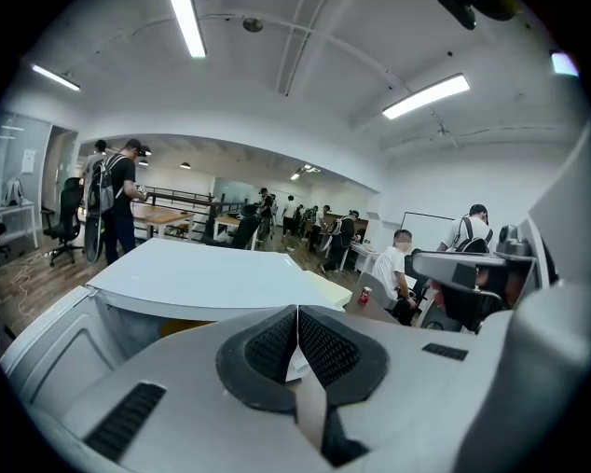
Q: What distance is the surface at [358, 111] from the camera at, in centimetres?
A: 208.9 centimetres.
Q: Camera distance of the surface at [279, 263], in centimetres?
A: 40.1 centimetres.
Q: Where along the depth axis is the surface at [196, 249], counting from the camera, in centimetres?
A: 33.5 centimetres.
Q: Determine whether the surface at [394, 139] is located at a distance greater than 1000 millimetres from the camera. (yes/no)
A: Yes.
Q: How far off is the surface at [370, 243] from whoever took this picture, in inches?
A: 128.4 inches.
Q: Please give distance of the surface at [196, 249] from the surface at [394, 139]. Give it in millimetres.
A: 3809 millimetres.
